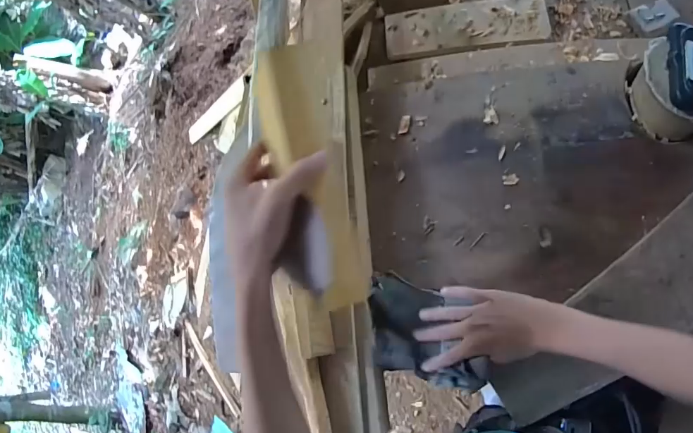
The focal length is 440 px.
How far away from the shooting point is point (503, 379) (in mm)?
415

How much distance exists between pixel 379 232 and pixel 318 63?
0.226m

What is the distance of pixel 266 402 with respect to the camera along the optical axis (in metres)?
0.330

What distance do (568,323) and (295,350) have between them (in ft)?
0.927

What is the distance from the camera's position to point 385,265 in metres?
0.514

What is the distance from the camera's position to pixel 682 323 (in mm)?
353

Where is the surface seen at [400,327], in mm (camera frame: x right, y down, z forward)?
(59, 125, 475)

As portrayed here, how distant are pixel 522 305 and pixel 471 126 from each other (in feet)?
0.741

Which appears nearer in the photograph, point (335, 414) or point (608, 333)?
point (608, 333)

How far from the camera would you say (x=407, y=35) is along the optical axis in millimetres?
633

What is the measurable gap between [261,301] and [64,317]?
25.084 feet

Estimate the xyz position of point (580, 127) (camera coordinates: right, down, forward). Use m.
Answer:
(0.272, -0.108, 0.451)

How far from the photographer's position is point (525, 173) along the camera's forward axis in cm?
47.0

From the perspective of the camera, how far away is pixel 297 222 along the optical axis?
1.075 feet

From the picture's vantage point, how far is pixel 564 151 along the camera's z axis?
0.457 meters

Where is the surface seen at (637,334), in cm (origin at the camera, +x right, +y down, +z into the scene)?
(25.4, 10.4, 31.0)

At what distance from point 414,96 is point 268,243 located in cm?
30.3

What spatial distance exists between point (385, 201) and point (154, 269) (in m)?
3.077

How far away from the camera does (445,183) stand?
0.503m
